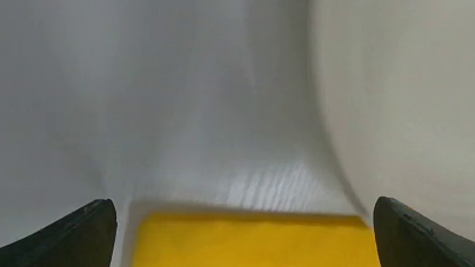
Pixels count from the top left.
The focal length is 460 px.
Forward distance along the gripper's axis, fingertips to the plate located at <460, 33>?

Approximately 0.059 m.

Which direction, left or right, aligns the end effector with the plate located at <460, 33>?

Right, that's it.

